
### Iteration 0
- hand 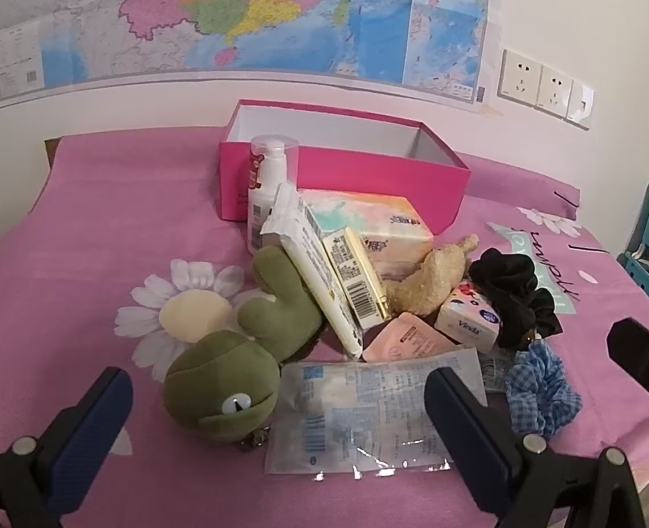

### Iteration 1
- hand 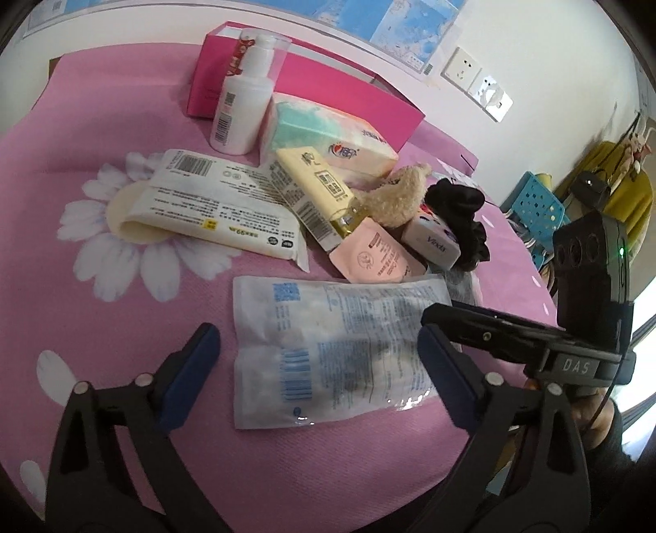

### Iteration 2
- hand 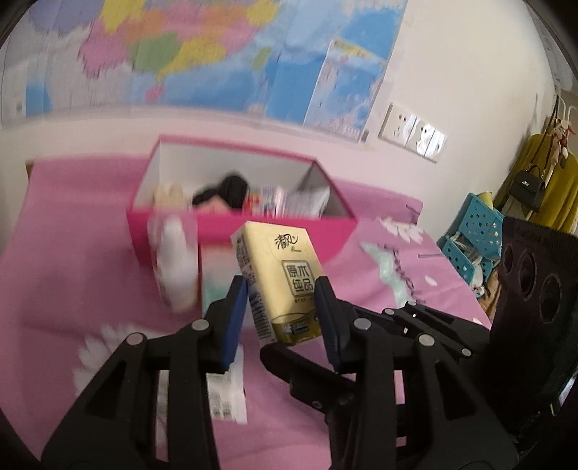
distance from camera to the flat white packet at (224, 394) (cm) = 15
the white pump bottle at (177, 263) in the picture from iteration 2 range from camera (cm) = 17
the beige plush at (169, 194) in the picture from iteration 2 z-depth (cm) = 33
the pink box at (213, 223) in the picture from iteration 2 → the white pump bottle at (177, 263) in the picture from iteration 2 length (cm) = 6
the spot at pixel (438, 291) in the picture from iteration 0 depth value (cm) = 26
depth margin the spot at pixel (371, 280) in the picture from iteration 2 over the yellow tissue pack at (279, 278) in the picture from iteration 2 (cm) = 21
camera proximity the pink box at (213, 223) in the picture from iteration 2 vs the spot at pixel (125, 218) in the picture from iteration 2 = pink box at (213, 223) in the picture from iteration 2
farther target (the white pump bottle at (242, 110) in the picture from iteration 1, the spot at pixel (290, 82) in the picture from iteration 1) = spot at pixel (290, 82) in the picture from iteration 1
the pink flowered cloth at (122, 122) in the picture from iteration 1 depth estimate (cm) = 18
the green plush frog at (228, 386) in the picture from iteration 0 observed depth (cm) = 17
